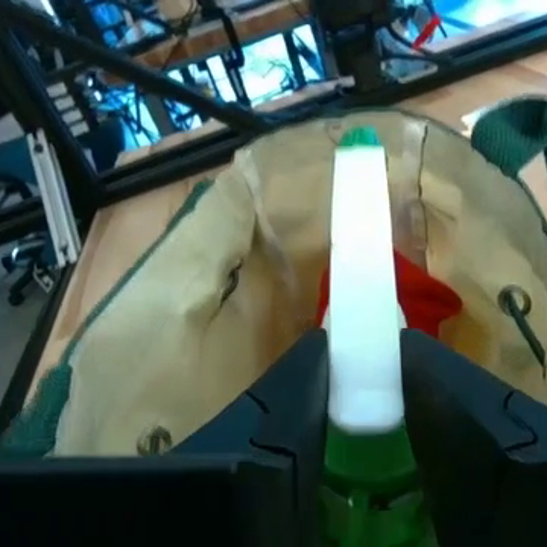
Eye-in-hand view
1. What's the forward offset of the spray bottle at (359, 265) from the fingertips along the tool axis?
13 millimeters.
